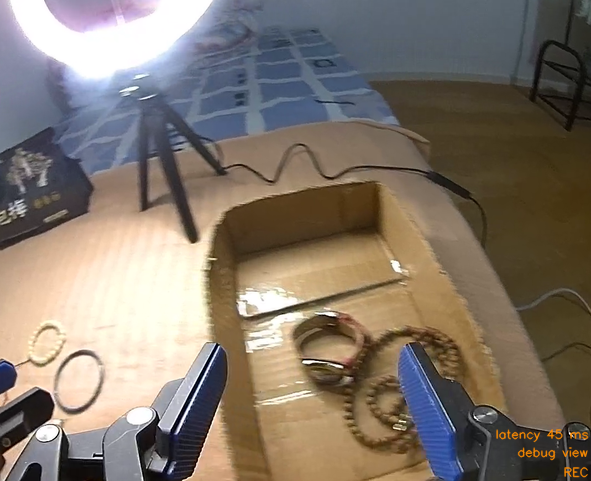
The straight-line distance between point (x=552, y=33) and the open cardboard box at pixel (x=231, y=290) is 215.8 cm.
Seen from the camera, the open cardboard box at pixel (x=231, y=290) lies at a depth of 30.5 cm.
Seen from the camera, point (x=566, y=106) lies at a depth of 128.8 cm.
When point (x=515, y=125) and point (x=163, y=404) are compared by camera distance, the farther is point (x=515, y=125).
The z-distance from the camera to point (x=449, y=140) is 111.1 cm.
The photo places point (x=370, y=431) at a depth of 21.3 cm.
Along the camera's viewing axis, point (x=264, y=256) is 34.5 cm out.
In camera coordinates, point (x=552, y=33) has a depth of 124.1 cm.
